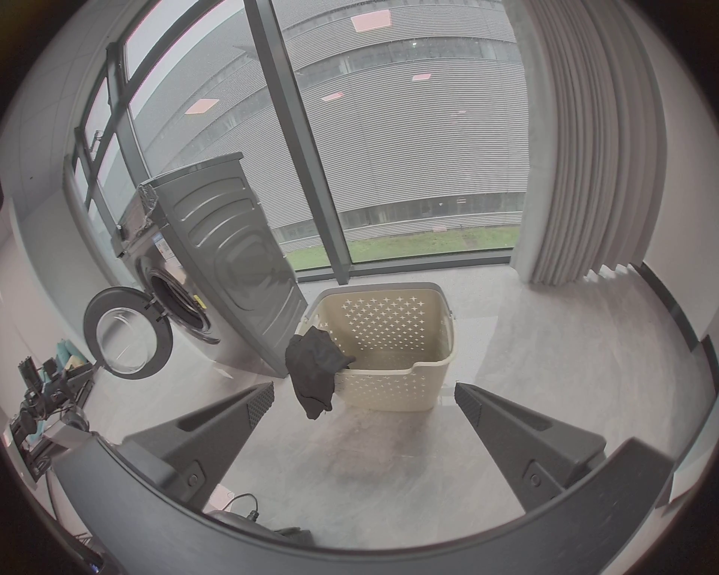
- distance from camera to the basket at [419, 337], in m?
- Roughly 0.653 meters.
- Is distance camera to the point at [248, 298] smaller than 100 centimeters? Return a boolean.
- True
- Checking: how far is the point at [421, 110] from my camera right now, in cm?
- Roughly 64.4 centimeters.
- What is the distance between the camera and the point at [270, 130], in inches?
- Roughly 29.5 inches.
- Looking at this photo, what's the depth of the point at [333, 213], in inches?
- Roughly 40.4 inches.
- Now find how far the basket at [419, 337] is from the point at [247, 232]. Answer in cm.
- Roughly 70.6 centimeters.
